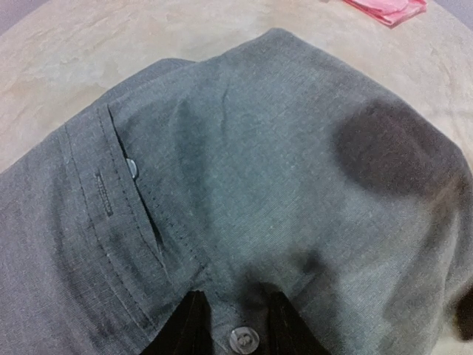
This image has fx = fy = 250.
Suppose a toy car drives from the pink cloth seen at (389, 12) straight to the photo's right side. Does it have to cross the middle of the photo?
no
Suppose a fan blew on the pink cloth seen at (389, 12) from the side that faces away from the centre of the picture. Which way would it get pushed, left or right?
left
